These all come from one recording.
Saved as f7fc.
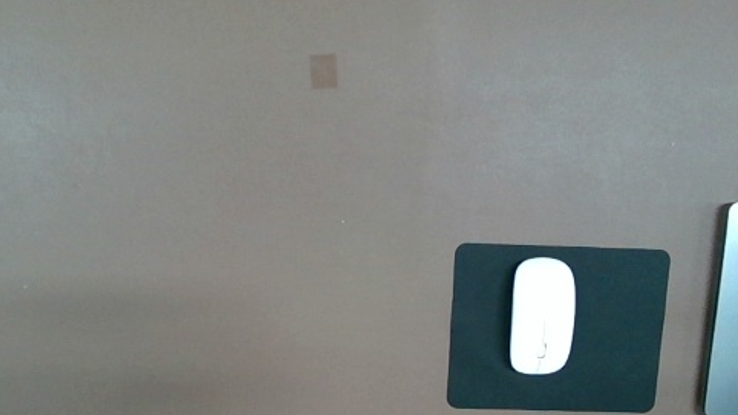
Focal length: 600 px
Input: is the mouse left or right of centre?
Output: right
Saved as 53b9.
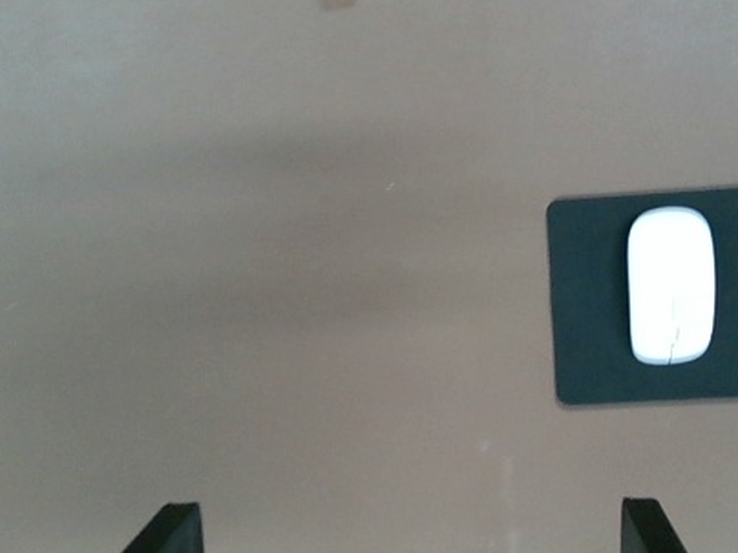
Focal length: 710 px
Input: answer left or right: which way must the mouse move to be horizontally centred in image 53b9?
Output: left
